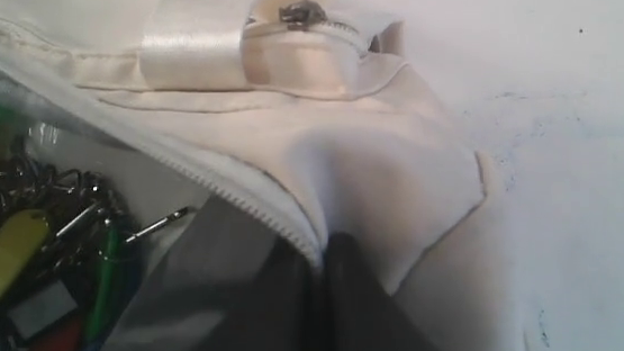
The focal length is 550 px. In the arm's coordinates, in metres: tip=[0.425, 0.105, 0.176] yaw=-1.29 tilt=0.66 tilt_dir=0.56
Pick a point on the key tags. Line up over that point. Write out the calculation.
Key tags: at (44, 299)
Spot straight below the gripper: (380, 279)
Gap right in the image ≈ -0.137 m
Gap up in the image ≈ -0.009 m
Image right, in the arm's axes = (cos(yaw), sin(yaw)) = (cos(-1.29), sin(-1.29)) = (0.277, -0.961)
Image up, in the arm's axes = (-sin(yaw), cos(yaw)) = (0.961, 0.277)
Move = gap right × image right + gap up × image up = -0.137 × (0.277, -0.961) + (-0.009) × (0.961, 0.277) = (-0.047, 0.129) m
Target = tip + move = (0.425, 0.105) + (-0.047, 0.129) = (0.378, 0.234) m
Length of the move = √((-0.047)² + 0.129²) = 0.137 m
Lined up to begin with (within 0.02 m)? 0.137 ≥ 0.02, so no
